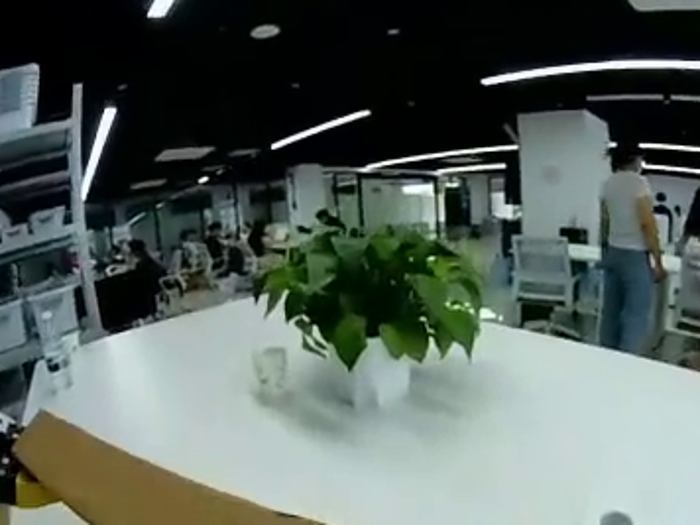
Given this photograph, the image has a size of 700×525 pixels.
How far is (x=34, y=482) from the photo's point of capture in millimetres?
188

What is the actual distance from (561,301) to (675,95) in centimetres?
352.3

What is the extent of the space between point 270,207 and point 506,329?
567.3 centimetres

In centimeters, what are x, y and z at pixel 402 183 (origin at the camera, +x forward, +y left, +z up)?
(608.9, -75.2, 118.4)

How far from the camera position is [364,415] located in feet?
2.121

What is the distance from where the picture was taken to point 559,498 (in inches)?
15.05

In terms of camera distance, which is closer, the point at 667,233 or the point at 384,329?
the point at 384,329

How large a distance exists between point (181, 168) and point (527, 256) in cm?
516.4

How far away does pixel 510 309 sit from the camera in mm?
3377

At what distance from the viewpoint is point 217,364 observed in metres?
0.970

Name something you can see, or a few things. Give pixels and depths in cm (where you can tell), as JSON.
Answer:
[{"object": "potted green plant", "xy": [370, 280], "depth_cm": 59.9}, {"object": "small clear cup", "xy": [270, 370]}]

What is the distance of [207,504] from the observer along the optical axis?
0.392 ft

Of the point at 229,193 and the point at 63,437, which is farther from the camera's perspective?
the point at 229,193

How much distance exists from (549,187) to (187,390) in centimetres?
545.8

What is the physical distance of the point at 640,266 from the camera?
2111 mm

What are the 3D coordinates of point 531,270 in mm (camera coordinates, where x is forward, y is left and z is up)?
(3070, -1420, -13)

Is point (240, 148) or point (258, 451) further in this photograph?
point (240, 148)

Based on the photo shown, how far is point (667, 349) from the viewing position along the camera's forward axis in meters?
2.350
